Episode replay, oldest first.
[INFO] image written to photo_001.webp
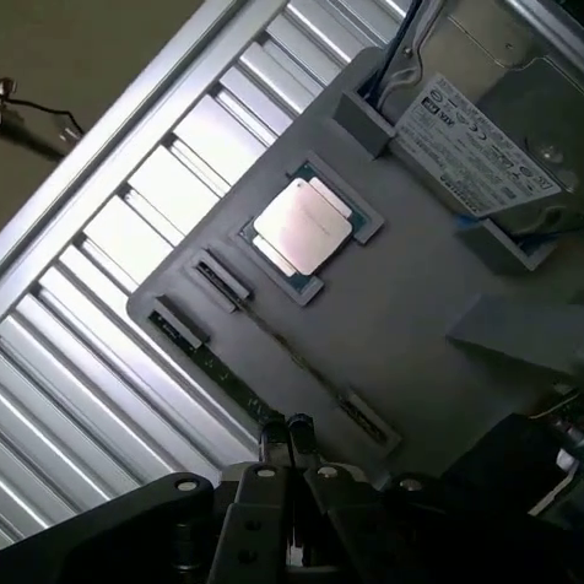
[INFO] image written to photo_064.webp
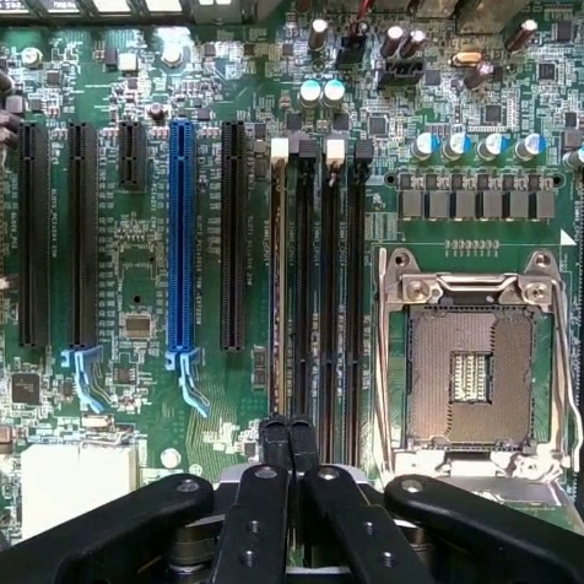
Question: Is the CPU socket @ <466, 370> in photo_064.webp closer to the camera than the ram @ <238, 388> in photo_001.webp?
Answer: yes

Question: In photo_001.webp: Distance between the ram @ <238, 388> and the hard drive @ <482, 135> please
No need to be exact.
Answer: 0.17 metres

